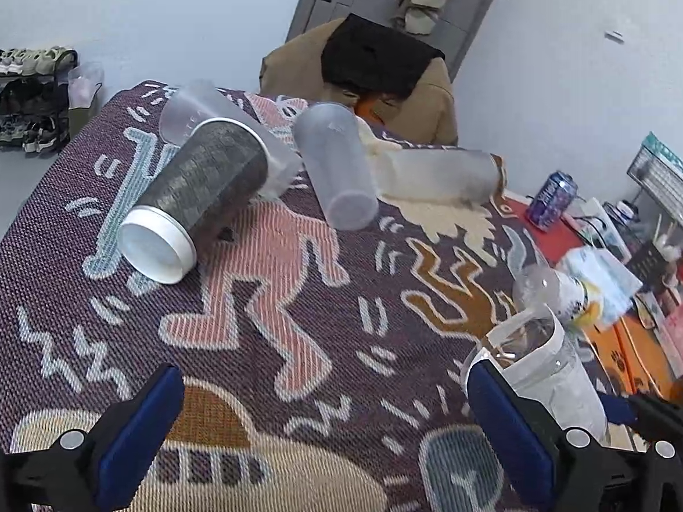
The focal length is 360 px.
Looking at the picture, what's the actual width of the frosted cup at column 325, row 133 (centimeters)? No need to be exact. ~7 centimeters
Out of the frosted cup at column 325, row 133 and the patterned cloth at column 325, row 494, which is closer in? the patterned cloth
